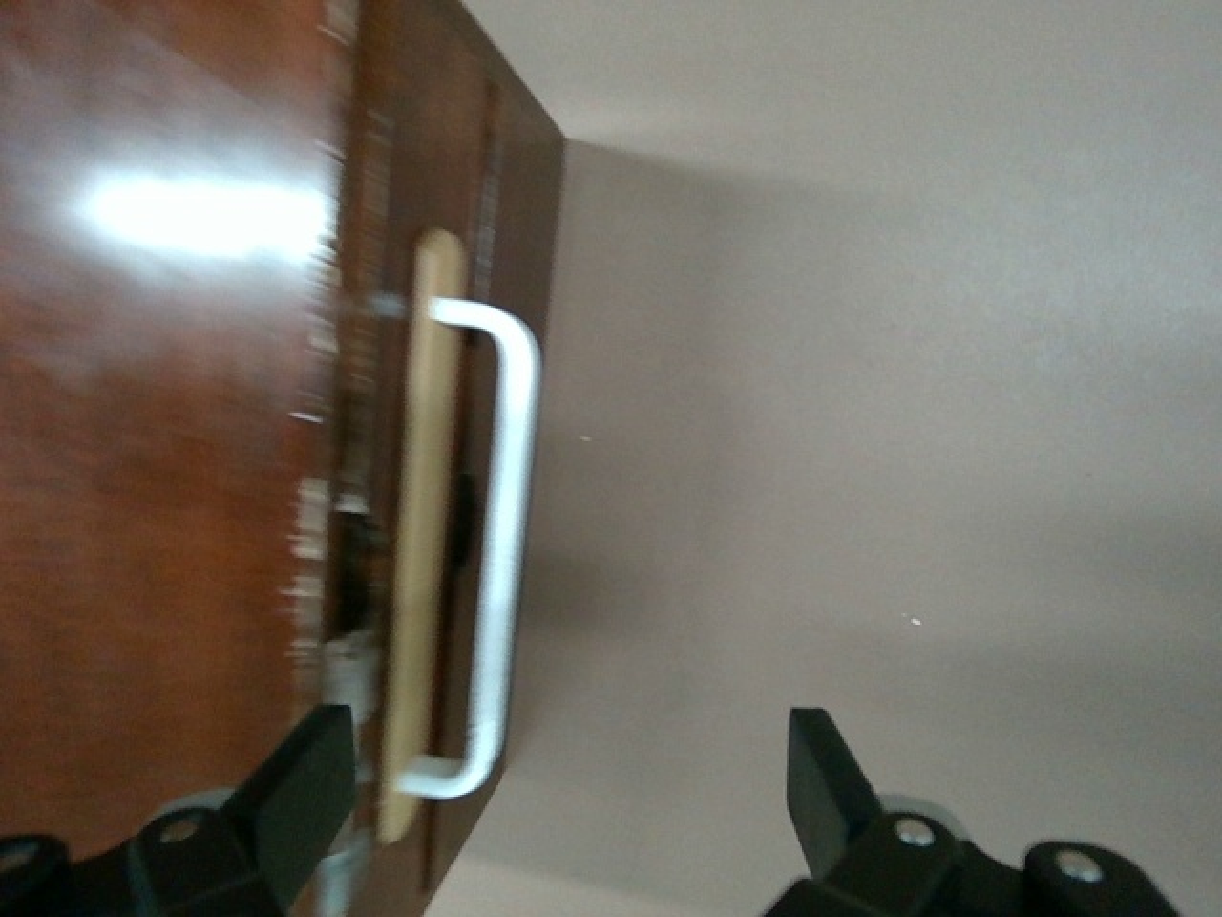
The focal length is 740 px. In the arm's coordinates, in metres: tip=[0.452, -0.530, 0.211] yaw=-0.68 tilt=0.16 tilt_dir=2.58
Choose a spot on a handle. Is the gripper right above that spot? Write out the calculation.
Handle: pixel (501, 535)
Going straight down, the gripper lands at: (668, 539)
Gap right in the image ≈ -0.037 m
Gap up in the image ≈ 0.033 m
Image right, in the arm's axes = (cos(yaw), sin(yaw)) = (cos(-0.68), sin(-0.68)) = (0.778, -0.629)
Image up, in the arm's axes = (-sin(yaw), cos(yaw)) = (0.629, 0.778)
Move = gap right × image right + gap up × image up = -0.037 × (0.778, -0.629) + 0.033 × (0.629, 0.778) = (-0.008, 0.049) m
Target = tip + move = (0.452, -0.530) + (-0.008, 0.049) = (0.444, -0.481) m
Length of the move = √((-0.008)² + 0.049²) = 0.050 m
Lined up (within 0.02 m)? 0.050 ≥ 0.02, so no
